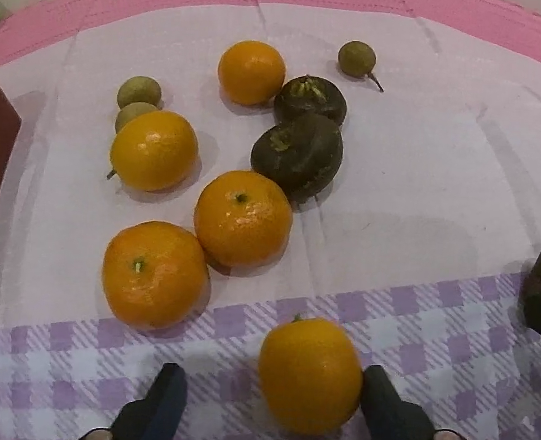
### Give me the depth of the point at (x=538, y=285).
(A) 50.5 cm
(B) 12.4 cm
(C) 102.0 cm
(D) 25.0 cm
(B)

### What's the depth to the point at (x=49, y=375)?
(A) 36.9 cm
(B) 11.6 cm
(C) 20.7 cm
(B)

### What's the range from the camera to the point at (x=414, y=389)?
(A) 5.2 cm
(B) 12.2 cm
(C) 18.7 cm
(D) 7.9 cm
(B)

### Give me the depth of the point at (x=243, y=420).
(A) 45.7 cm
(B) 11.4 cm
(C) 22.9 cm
(B)

